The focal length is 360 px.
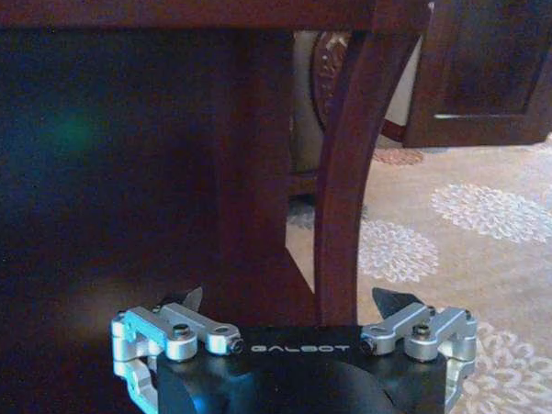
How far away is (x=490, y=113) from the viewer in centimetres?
195.7

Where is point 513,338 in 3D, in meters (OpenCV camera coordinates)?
(0.573, 0.317, 0.862)

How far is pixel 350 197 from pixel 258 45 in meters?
0.355

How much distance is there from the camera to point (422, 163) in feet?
5.860

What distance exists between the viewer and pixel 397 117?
6.687 feet

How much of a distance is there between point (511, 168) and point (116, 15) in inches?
76.60

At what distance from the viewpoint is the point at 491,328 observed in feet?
2.907

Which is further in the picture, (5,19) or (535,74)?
(535,74)

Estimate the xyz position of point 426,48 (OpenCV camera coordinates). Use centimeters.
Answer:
(73.4, -77.5, 176.2)

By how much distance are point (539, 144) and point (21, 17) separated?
2.496 m

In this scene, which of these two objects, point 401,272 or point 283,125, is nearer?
point 283,125

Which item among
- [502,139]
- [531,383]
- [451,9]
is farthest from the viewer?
[502,139]

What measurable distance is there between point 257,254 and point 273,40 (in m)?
0.504

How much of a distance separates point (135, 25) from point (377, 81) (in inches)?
10.48

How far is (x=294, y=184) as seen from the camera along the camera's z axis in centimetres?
132.3

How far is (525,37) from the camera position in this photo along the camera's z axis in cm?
178.6

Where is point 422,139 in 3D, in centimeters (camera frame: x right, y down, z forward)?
(79.7, -37.1, 197.2)

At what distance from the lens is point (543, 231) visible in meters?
1.274

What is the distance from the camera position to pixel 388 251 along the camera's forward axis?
3.773ft

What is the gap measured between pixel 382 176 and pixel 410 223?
401 millimetres

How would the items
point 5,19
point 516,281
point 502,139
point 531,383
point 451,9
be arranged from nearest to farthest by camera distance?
point 5,19, point 531,383, point 516,281, point 451,9, point 502,139

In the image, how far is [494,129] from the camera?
1.995 meters

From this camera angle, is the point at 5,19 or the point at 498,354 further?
the point at 498,354
